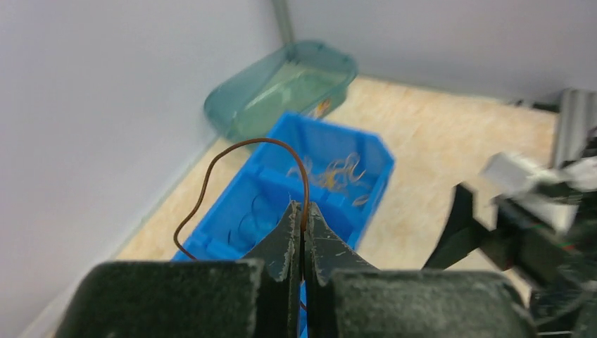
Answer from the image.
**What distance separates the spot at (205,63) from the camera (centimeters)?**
Around 72.1 centimeters

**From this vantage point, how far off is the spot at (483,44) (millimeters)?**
Around 680 millimeters

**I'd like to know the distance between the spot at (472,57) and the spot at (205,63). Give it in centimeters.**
Around 63.2 centimeters

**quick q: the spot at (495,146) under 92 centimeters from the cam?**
Yep

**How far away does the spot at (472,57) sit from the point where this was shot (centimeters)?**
Around 71.2 centimeters

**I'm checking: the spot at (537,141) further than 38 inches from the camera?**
Nope

